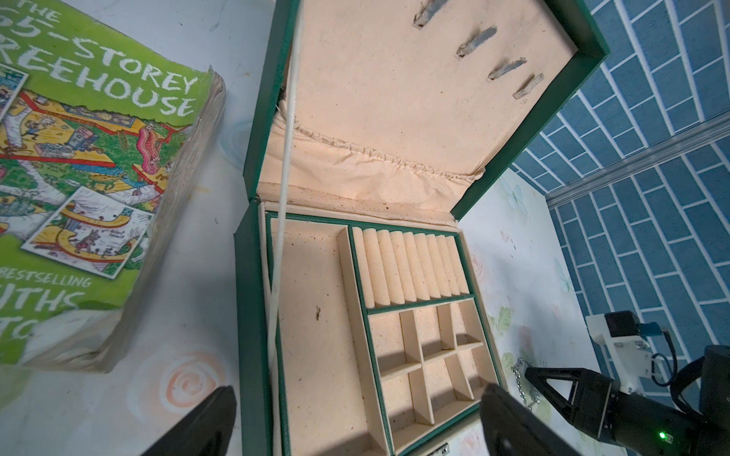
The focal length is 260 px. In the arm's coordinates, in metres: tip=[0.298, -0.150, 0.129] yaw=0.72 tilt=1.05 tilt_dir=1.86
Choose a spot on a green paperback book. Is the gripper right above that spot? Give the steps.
Green paperback book: pixel (112, 114)
Spot straight below the gripper: (283, 383)
Offset right in the image: about -0.121 m
Offset up in the image: about 0.142 m
Image right, in the arm's axes = (cos(yaw), sin(yaw)) = (cos(0.72), sin(0.72)) = (0.752, 0.659)
Image up, in the arm's axes = (-sin(yaw), cos(yaw)) = (-0.659, 0.752)
Move = offset right * image right + offset up * image up = -0.121 * (0.752, 0.659) + 0.142 * (-0.659, 0.752) = (-0.185, 0.027) m
New position = tip + move = (0.298, -0.150) + (-0.185, 0.027) = (0.113, -0.123) m
Distance to move = sqrt((-0.185)^2 + 0.027^2) = 0.187 m
Lined up (within 0.02 m)? 0.187 >= 0.02, so no
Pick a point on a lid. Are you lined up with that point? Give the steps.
Lid: pixel (429, 89)
Spot straight below the gripper: (283, 383)
Offset right in the image: about 0.048 m
Offset up in the image: about 0.171 m
Image right, in the arm's axes = (cos(yaw), sin(yaw)) = (cos(0.72), sin(0.72)) = (0.752, 0.659)
Image up, in the arm's axes = (-sin(yaw), cos(yaw)) = (-0.659, 0.752)
Move = offset right * image right + offset up * image up = 0.048 * (0.752, 0.659) + 0.171 * (-0.659, 0.752) = (-0.077, 0.160) m
New position = tip + move = (0.298, -0.150) + (-0.077, 0.160) = (0.221, 0.010) m
Distance to move = sqrt((-0.077)^2 + 0.160^2) = 0.178 m
Lined up (within 0.02 m)? 0.178 >= 0.02, so no
